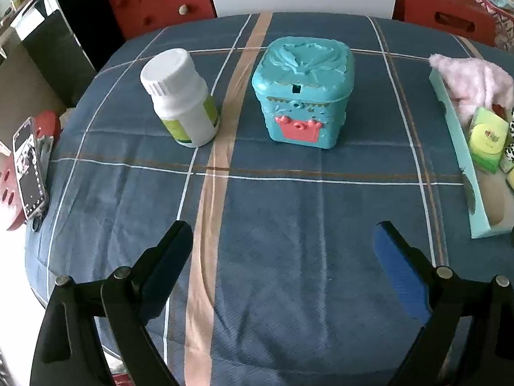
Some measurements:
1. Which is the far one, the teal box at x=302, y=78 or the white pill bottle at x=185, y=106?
the white pill bottle
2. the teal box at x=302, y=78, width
about 7.6 centimetres
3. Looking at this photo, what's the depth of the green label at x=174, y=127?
about 21.6 centimetres
